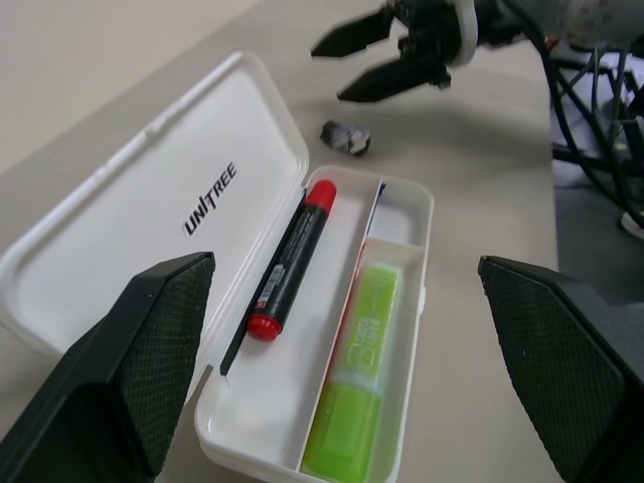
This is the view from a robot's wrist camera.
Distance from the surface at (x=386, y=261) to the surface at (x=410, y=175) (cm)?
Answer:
8.6
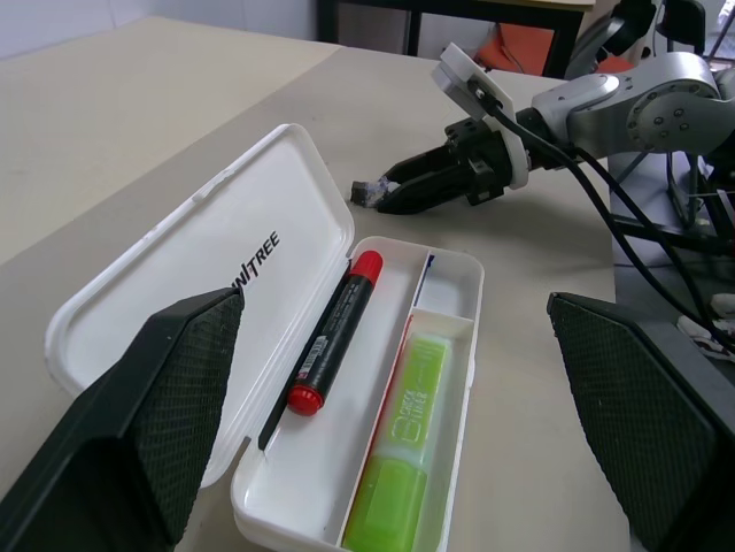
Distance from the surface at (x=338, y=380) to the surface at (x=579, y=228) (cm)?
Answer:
22.5
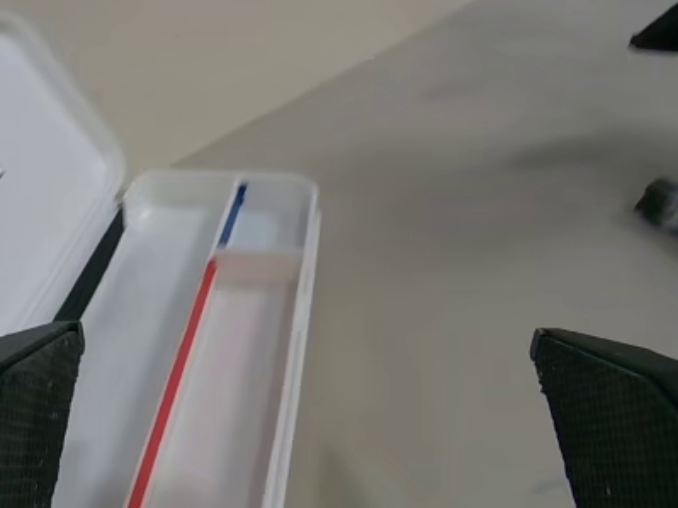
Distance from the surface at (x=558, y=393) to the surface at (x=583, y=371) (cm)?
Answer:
0.9
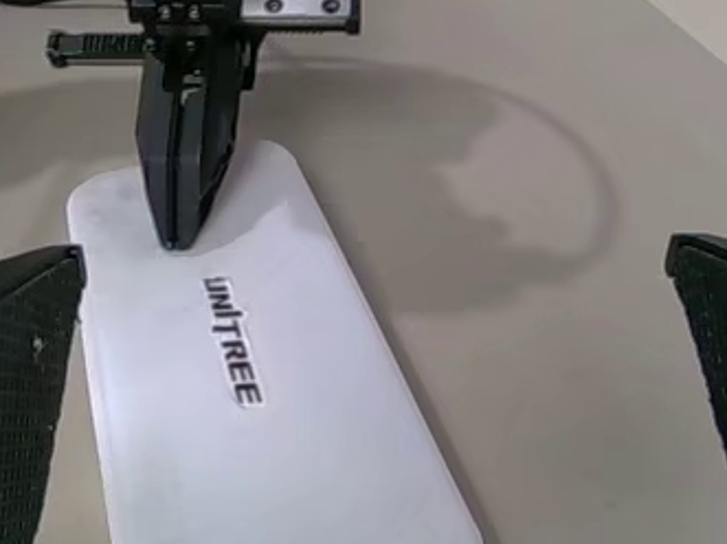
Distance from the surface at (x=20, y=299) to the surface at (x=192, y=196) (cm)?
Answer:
20.3
